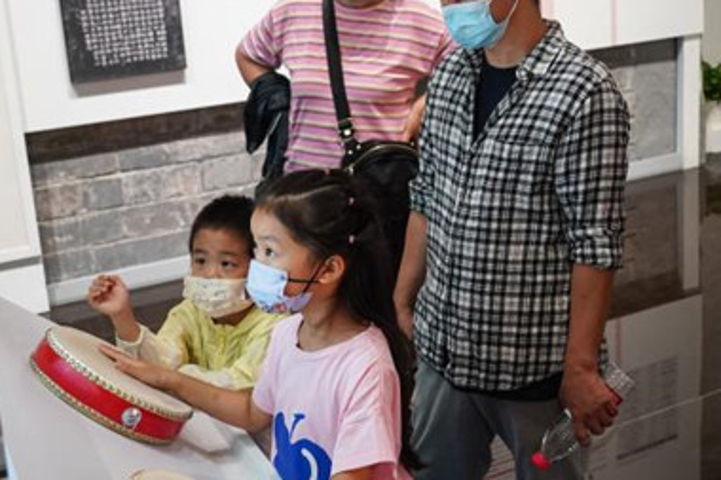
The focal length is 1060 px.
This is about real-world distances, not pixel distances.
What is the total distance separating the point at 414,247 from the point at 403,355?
2.00 ft

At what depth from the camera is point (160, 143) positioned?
4.59 m

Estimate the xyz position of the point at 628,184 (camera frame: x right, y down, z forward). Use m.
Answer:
(1.40, -0.28, 5.43)

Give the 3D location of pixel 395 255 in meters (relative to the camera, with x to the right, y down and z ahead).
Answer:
(0.09, 0.03, 2.53)

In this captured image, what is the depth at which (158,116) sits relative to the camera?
4562mm

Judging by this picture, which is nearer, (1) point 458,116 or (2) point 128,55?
(1) point 458,116

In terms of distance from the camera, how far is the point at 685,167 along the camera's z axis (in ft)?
18.9

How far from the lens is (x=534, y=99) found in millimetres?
1876

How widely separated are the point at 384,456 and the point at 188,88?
3.26 metres

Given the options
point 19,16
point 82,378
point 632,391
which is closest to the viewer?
point 82,378

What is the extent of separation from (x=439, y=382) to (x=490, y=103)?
1.83 feet

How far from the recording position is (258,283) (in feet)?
5.25

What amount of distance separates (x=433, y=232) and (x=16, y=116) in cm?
265

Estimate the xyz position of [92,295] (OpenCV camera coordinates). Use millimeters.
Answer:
(-415, 83, 1741)

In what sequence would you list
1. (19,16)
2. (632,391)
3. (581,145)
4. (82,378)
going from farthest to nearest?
(19,16) > (632,391) > (581,145) > (82,378)

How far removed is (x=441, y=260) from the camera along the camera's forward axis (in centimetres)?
204

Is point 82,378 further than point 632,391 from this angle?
No

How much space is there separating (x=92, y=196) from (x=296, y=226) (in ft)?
10.2

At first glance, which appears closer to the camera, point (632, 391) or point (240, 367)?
point (240, 367)

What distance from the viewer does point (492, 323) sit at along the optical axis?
1958 mm

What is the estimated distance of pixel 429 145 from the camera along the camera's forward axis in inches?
82.7

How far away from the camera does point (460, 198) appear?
6.43ft

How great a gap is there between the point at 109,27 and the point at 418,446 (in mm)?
2727
